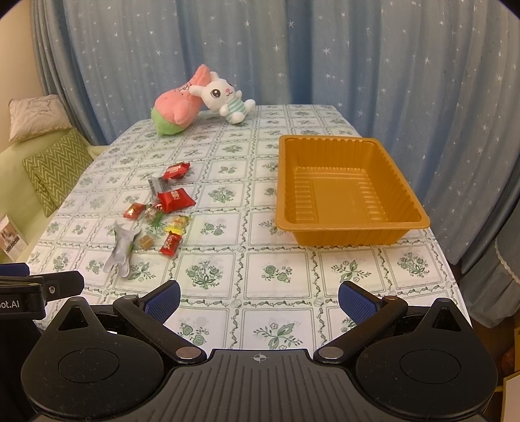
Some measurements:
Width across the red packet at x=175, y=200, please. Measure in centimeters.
3.6 centimeters
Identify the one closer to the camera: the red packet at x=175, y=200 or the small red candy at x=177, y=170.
The red packet
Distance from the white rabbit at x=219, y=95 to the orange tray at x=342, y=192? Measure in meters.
0.460 meters
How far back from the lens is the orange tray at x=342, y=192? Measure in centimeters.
43.6 centimeters
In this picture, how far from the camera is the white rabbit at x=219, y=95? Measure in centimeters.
63.3 centimeters
